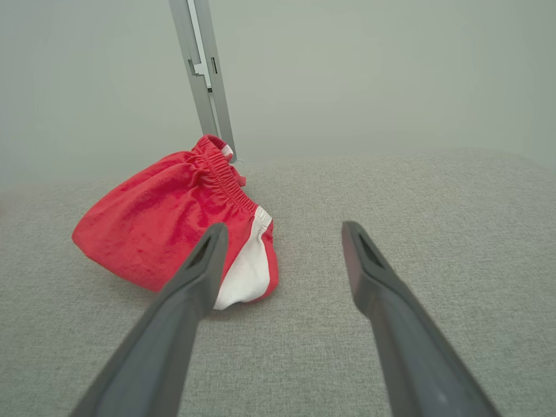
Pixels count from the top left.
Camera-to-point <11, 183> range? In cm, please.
84.0 cm

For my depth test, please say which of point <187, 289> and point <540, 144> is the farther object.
Point <540, 144>

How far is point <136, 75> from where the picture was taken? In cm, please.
67.3 cm

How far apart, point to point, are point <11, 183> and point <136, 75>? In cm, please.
56.4 cm

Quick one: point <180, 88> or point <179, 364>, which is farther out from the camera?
Point <180, 88>

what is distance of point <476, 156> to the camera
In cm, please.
43.3 cm

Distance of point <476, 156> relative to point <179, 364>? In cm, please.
50.3 cm

